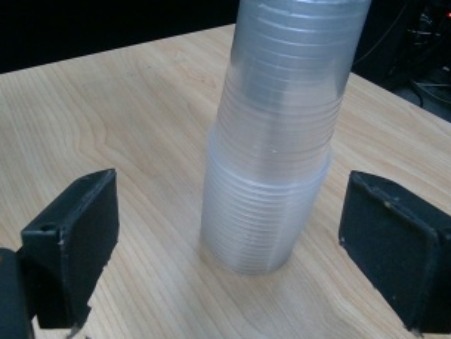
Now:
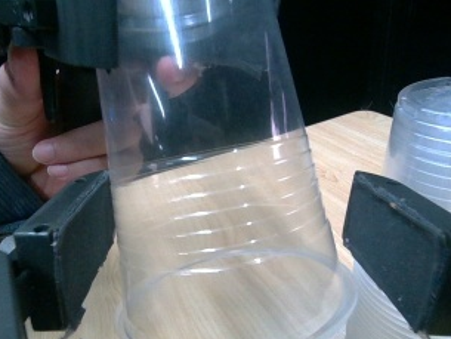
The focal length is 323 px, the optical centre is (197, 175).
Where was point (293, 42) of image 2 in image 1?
out of view
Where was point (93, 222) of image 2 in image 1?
on the gripper
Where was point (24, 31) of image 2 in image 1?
out of view
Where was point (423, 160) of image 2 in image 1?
[265, 21]
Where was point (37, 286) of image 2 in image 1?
on the gripper
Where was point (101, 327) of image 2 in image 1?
out of view
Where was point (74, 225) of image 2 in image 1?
on the gripper
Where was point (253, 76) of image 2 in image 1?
moved
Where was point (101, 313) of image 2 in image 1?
out of view
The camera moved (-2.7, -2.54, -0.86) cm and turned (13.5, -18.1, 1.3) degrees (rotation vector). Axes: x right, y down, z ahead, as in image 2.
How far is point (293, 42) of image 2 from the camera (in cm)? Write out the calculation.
In image 1: out of view, so can't triangulate
Depth ≈ 108.9 cm
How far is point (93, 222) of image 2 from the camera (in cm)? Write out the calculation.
In image 1: it moves with the camera, so can't triangulate
Depth ≈ 8.4 cm
